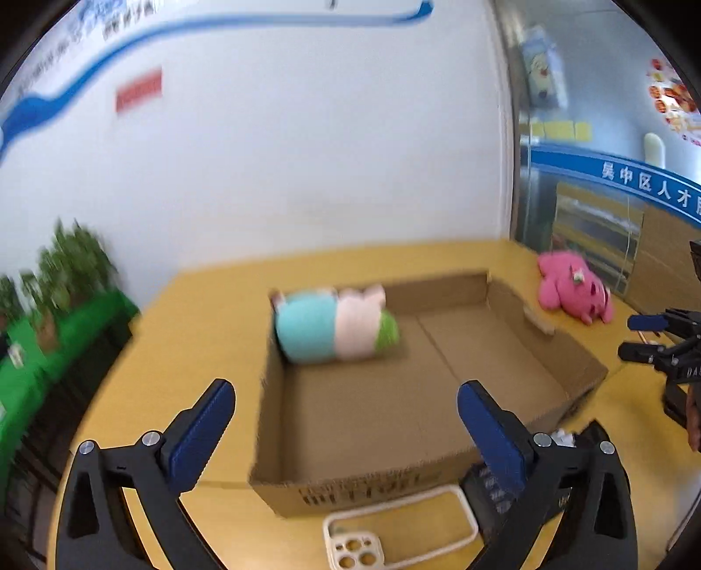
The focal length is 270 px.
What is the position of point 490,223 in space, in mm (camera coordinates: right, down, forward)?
(601, -329, 976)

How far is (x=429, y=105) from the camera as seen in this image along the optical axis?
28.49 inches

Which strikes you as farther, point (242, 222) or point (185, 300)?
point (242, 222)

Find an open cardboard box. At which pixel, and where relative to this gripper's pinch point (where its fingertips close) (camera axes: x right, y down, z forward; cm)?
[547,342], offset (32.8, 3.1, 21.7)

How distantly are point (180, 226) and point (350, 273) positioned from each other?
0.62m

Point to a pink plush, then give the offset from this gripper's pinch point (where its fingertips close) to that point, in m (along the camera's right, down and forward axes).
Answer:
(574, 291), offset (0.505, -0.059, 0.307)

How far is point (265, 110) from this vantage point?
0.66 metres

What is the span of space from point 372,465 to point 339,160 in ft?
2.73

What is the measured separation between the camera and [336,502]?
0.626ft

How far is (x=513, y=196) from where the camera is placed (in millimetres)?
914

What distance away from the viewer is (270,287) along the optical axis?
26.54 inches

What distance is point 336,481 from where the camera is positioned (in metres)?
0.17

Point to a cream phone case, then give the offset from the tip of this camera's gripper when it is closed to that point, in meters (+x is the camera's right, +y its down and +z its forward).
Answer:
(394, 526), offset (0.047, 0.184, 0.061)

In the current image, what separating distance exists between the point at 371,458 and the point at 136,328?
0.63m

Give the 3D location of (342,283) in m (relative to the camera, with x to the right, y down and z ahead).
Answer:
(-0.012, -0.047, 0.675)

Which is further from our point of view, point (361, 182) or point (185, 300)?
point (361, 182)

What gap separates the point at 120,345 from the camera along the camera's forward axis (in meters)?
0.85

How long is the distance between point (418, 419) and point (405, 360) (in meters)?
0.11

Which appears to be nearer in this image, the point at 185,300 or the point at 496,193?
the point at 185,300

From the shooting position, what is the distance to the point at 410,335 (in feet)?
1.51
